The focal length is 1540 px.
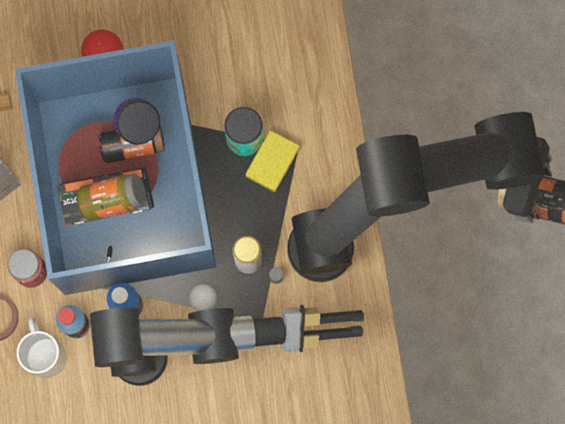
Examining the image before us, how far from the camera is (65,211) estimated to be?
113.88 inches

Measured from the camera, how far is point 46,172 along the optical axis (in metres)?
2.975

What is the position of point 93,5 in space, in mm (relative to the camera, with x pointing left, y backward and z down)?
(382, -3107, -417)

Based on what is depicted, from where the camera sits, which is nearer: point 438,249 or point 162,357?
point 162,357

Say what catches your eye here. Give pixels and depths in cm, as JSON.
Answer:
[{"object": "bottle", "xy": [73, 321], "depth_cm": 284.7}, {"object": "can", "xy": [136, 121], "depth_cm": 288.6}]

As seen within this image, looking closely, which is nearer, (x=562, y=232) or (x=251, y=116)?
(x=251, y=116)

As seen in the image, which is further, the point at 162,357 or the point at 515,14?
the point at 515,14

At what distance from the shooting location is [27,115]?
2.836 meters

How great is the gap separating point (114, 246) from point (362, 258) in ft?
1.594

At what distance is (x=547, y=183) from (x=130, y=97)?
33.44 inches

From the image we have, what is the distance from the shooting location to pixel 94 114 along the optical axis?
120.48 inches

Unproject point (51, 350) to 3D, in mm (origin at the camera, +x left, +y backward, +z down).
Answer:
(446, -2973, 268)

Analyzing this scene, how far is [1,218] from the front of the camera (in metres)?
3.026

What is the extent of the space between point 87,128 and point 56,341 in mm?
419

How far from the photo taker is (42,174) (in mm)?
2899

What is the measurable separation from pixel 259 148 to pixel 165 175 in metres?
0.193

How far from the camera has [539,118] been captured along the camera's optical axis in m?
3.833

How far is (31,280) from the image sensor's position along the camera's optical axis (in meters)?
2.920
